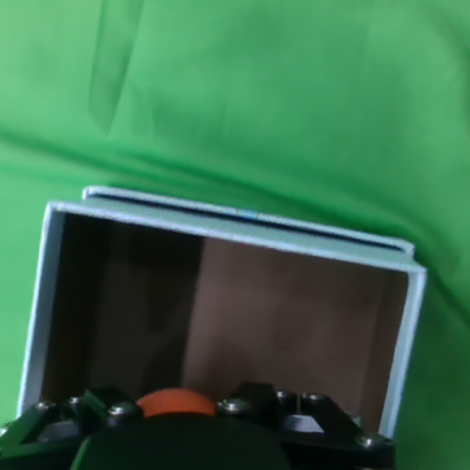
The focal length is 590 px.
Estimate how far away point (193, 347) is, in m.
0.302
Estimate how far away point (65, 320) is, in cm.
28.0
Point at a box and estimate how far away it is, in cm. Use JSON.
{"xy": [201, 295], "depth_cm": 30.0}
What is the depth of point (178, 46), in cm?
30.1
